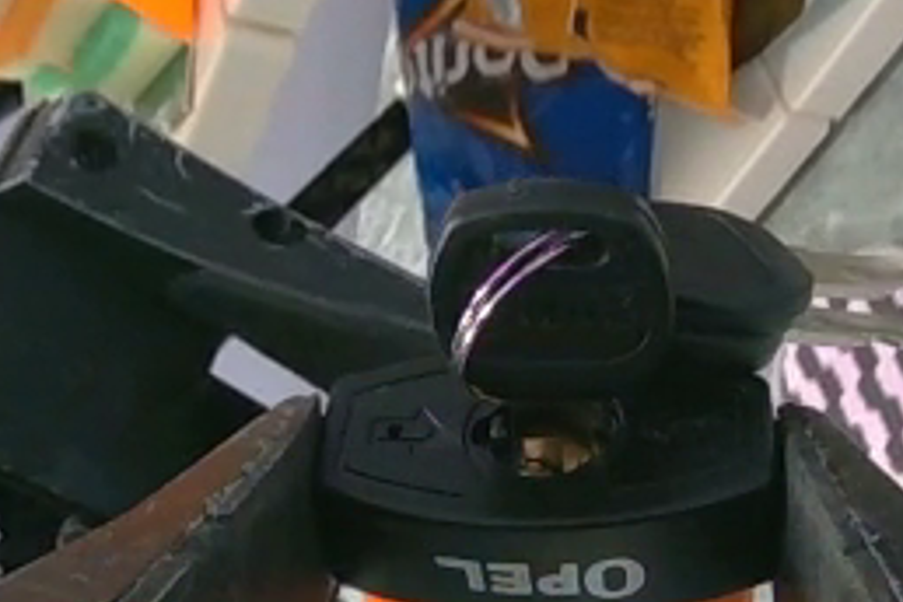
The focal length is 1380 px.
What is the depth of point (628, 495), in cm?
13.5
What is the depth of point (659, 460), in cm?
13.8
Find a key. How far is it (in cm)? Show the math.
Location: (551, 271)
Edge pixels: (432, 290), (670, 290)
Span in pixels = 670 - 432 = 238 px
True span ≈ 2.3 cm
Distance = focal length × true span / span in pixels = 1380 × 2.3 / 238 = 13.3 cm
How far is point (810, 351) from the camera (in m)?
0.491
